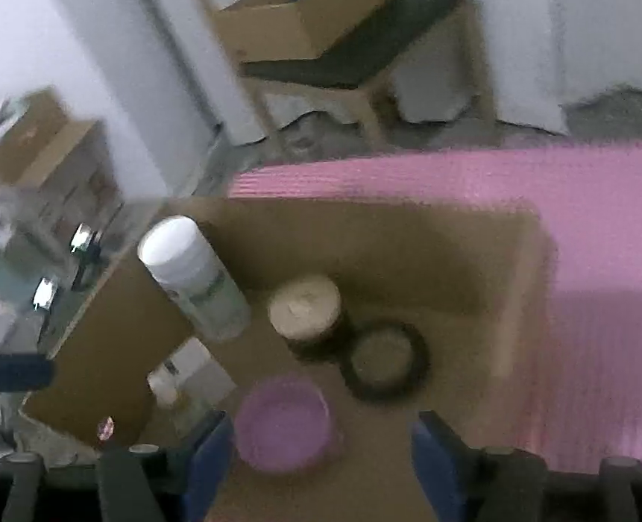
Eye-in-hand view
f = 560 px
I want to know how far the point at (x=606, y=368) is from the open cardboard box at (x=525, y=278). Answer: 126 mm
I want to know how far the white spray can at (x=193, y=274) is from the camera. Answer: 429 mm
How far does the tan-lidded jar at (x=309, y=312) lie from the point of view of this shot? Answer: 423 mm
